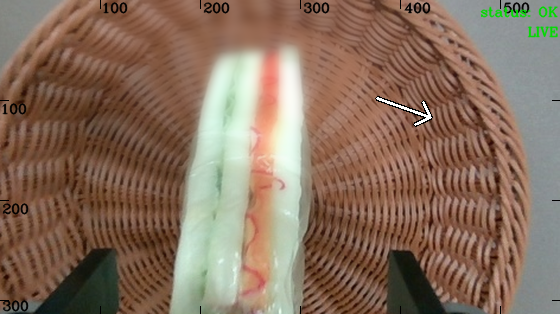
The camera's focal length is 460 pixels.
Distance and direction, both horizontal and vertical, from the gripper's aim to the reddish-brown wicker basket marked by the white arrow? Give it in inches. Getting the TCP in line with the reddish-brown wicker basket marked by the white arrow takes 3.8 inches right and 1.2 inches up.
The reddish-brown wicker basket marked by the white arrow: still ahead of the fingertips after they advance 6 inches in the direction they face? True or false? false
